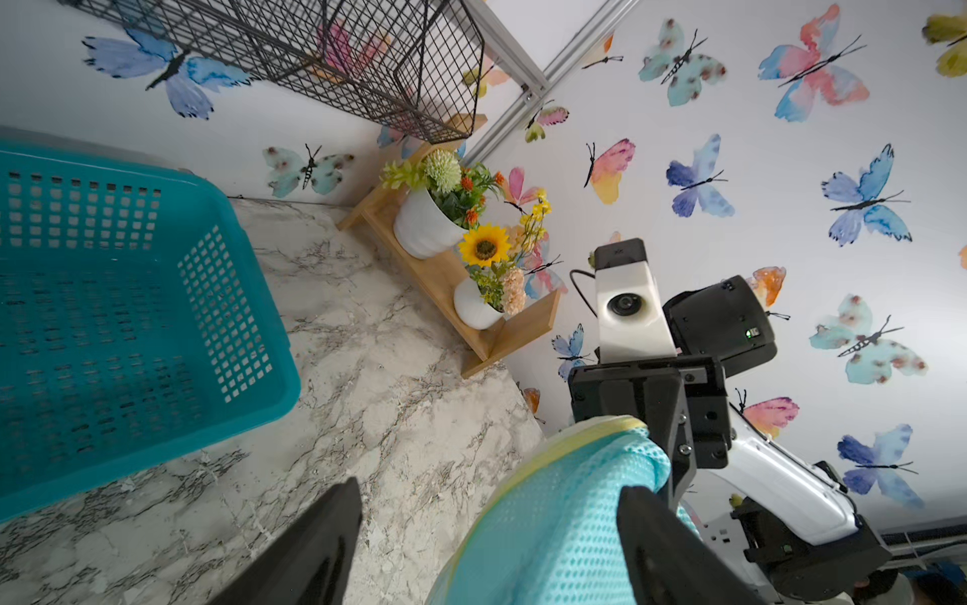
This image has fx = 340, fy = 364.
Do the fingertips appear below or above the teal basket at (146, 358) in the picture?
The fingertips appear below the teal basket at (146, 358) in the picture.
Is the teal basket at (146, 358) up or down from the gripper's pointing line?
It's down.
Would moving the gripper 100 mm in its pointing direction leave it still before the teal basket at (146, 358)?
Yes.
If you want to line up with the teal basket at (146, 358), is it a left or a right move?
It's left for the teal basket at (146, 358).
